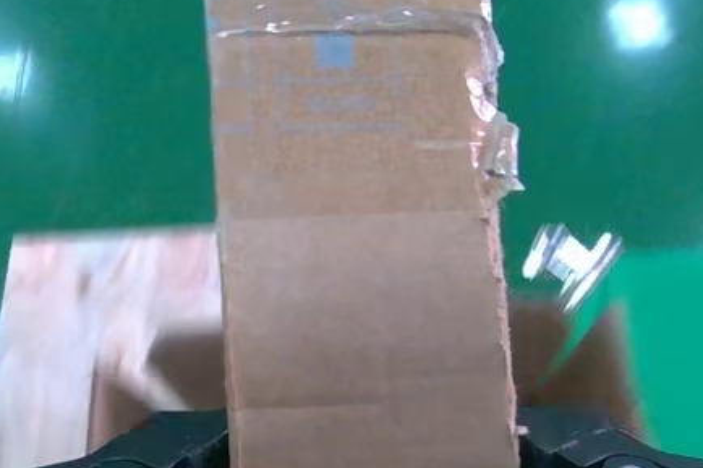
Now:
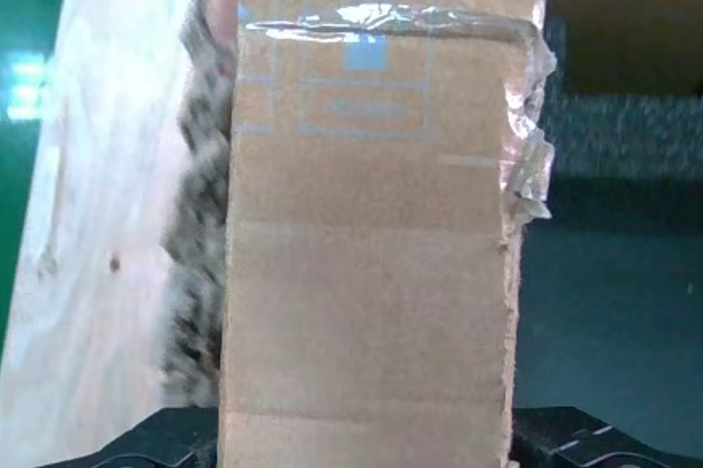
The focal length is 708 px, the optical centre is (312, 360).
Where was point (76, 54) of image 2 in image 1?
[0, 442]
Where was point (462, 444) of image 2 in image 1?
moved
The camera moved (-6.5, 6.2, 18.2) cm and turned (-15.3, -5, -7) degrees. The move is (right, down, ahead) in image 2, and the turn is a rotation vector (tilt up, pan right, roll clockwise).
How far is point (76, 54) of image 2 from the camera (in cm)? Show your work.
In image 1: (0, 442)
Lens distortion: small
Corrected for the turn = (0, 442) rotated by (15.3, 5, 7) degrees = (72, 218)
Disparity in y = 218 - 54 = 164 px
Pixels from centre = 218 - 360 = -142 px
Depth = (focal length * move down - pixels from centre * move ahead) / disparity = (708 * 6.2 - (-142) * 18.2) / 164 = (4389.6 - (-2584.4)) / 164 = 6974 / 164 = 42.5 cm
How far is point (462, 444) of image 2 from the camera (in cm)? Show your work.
In image 1: it moved, so can't triangulate
Estimated depth ~ 12.4 cm
